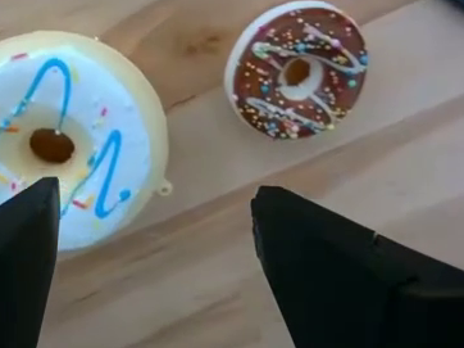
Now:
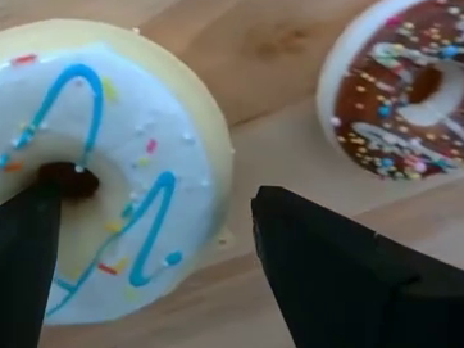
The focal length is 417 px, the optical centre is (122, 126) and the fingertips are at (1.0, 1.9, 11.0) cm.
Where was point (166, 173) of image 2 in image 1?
[115, 131]
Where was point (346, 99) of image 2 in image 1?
[240, 81]
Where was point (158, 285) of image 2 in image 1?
[115, 217]
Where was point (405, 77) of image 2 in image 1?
[275, 65]
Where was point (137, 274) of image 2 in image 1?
[100, 208]
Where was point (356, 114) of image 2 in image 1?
[247, 92]
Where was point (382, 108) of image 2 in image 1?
[263, 87]
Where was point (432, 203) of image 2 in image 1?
[326, 164]
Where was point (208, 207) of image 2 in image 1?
[147, 156]
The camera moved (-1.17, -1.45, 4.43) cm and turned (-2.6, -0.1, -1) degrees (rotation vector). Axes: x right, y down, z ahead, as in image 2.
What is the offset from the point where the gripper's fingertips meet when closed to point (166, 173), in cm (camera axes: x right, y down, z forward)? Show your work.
In image 1: (115, 131)
Lens distortion: small
Corrected for the turn = (115, 131) rotated by (2.6, 0.1, 1) degrees = (116, 112)
Shift in y = 112 − 173 = -61 px
Pixels from centre = 112 − 126 = -14 px
Depth = (focal length × move down − pixels from centre × move ahead) ÷ shift = (417 × (-1.45) − (-14) × 4.43) ÷ (-61) = (-604.65 − (-62.02)) ÷ (-61) = -542.63 ÷ (-61) = 8.9 cm
Right of the camera = (x − centre x) × depth ÷ focal length = (166 − 122) × 8.9 ÷ 417 = 0.9 cm
Down from the camera = (y − centre y) × depth ÷ focal length = (173 − 126) × 8.9 ÷ 417 = 1.0 cm
From the fingertips = (right, down, depth) − fingertips = (0.9, 1.0, 8.9) − (1.0, 1.9, 11.0) = (-0.1, -0.9, -2.1) cm
Would the fingertips close on that exact spot? maybe
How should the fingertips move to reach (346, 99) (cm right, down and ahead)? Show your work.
In image 1: (240, 81)
Lens distortion: small
Corrected for the turn = (240, 81) rotated by (2.6, 0.1, 1) degrees = (242, 64)
Shift in x = 242 − 346 = -104 px
Pixels from centre = 242 − 122 = 120 px
Depth = (focal length × move right − pixels from centre × move ahead) ÷ shift = (417 × (-1.17) − 120 × 4.43) ÷ (-104) = (-487.89 − 531.6) ÷ (-104) = -1019.49 ÷ (-104) = 9.8 cm
Right of the camera = (x − centre x) × depth ÷ focal length = (346 − 122) × 9.8 ÷ 417 = 5.3 cm
Down from the camera = (y − centre y) × depth ÷ focal length = (99 − 126) × 9.8 ÷ 417 = -0.6 cm
From the fingertips = (right, down, depth) − fingertips = (5.3, -0.6, 9.8) − (1.0, 1.9, 11.0) = (4.3, -2.5, -1.2) cm
Would the fingertips close on that exact spot? no
